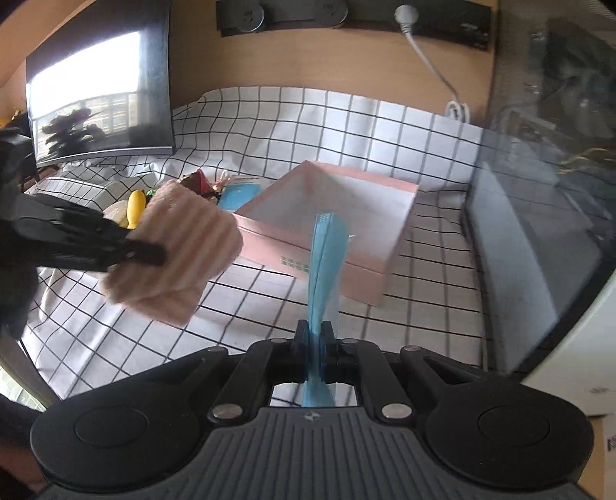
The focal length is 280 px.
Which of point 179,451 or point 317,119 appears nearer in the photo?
point 179,451

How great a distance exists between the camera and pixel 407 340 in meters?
0.283

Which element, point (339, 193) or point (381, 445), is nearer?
point (381, 445)

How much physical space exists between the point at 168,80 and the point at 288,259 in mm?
384

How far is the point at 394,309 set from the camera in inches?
12.41

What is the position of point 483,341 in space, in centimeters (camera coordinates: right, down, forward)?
(19.2, 9.5, 27.3)

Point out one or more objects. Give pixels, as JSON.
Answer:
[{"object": "thin blue mask", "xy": [325, 262]}]

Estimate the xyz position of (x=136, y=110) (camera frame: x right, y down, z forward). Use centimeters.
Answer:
(-34.7, -28.7, 43.1)

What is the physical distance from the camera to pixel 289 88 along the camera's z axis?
1.509 feet

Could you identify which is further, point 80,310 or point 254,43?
point 254,43

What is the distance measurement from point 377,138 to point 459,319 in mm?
311

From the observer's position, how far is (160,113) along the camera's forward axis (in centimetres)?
42.3

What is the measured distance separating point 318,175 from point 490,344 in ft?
1.185

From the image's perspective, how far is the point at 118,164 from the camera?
594 mm

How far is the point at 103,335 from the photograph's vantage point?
0.270 meters

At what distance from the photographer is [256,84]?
1.572 feet

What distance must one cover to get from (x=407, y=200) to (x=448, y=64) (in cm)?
25.0

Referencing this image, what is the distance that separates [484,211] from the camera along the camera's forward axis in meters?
0.344
